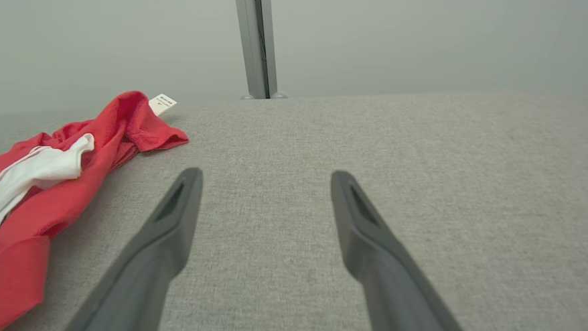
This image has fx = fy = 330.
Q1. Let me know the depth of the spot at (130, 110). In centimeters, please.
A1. 29.4

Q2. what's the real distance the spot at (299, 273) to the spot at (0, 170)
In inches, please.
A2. 9.5

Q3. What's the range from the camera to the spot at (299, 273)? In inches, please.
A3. 7.5

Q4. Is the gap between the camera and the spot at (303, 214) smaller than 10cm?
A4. no

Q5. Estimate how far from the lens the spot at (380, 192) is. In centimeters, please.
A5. 24.2

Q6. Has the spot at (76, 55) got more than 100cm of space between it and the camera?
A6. no

